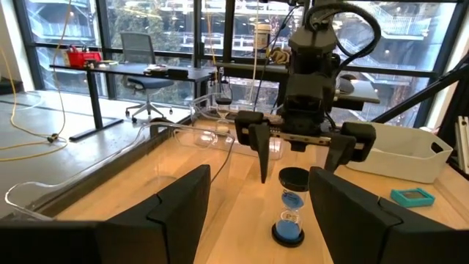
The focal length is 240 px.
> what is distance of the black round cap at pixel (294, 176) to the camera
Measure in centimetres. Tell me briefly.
About 30.7 cm.
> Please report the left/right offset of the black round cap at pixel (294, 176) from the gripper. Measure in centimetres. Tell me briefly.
For the black round cap at pixel (294, 176): 6.4 cm to the right.
